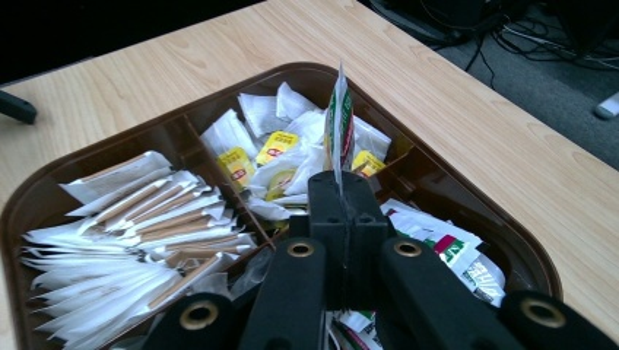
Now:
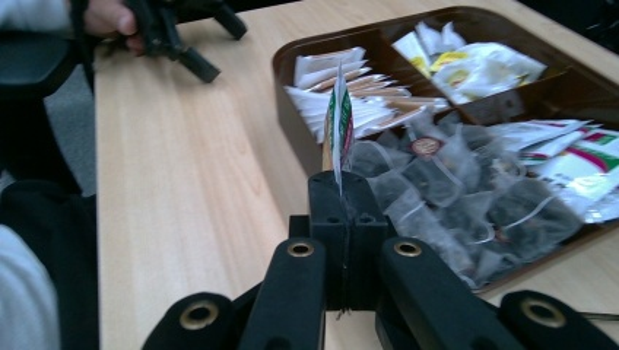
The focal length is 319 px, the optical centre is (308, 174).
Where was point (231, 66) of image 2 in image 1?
[15, 171]
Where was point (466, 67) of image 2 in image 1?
[289, 164]
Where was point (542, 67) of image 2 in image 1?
[387, 142]
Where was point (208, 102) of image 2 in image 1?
out of view
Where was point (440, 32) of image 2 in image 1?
[273, 98]
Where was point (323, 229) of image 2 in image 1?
on the gripper
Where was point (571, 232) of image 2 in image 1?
out of view
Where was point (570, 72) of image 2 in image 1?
[414, 150]
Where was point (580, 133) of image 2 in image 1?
hidden
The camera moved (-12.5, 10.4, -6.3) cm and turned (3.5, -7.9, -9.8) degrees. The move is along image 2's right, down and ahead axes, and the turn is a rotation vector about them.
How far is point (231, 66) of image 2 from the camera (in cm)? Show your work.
Same point in image 1: (15, 171)
Lens distortion: small
Without the rotation = (15, 171) rotated by (-3.5, 7.9, 9.8) degrees = (90, 149)
Disparity in x = 90 − 231 = -141 px
Pixels from centre = 90 − 308 = -218 px
Depth = (focal length × move right − pixels from centre × move ahead) ÷ disparity = (319 × (-12.5) − (-218) × (-6.3)) ÷ (-141) = (-3987.5 − 1373.4) ÷ (-141) = -5360.9 ÷ (-141) = 38.0 cm
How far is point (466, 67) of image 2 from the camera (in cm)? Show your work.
Same point in image 1: (289, 164)
Lens distortion: small
Without the rotation = (289, 164) rotated by (-3.5, 7.9, 9.8) degrees = (333, 184)
Disparity in x = 333 − 466 = -133 px
Pixels from centre = 333 − 308 = 25 px
Depth = (focal length × move right − pixels from centre × move ahead) ÷ disparity = (319 × (-12.5) − 25 × (-6.3)) ÷ (-133) = (-3987.5 − (-157.5)) ÷ (-133) = -3830 ÷ (-133) = 28.8 cm
